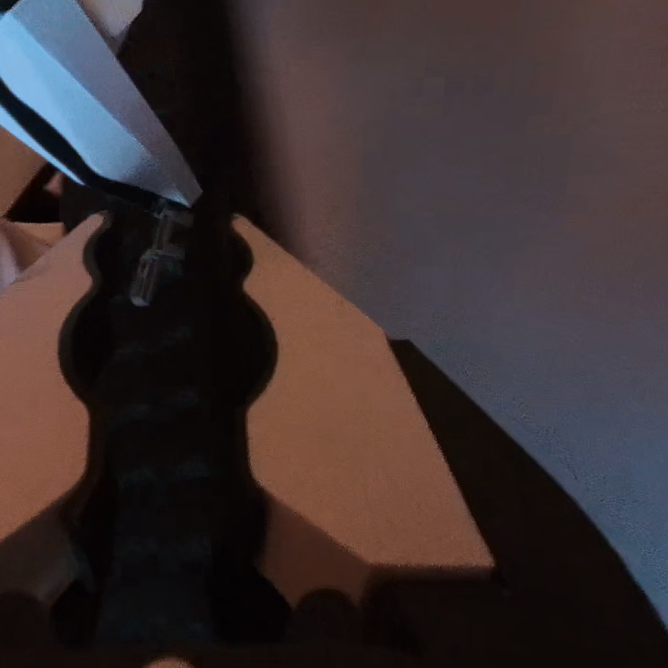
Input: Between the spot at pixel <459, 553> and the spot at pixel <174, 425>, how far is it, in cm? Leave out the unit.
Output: 13.4
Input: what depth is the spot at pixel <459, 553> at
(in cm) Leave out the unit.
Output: 7.3
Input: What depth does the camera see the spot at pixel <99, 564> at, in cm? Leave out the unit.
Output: 20.6
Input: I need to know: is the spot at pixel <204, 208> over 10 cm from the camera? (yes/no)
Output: Yes
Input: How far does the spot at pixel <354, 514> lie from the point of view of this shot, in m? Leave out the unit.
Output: 0.074
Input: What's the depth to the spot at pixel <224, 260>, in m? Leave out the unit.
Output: 0.189
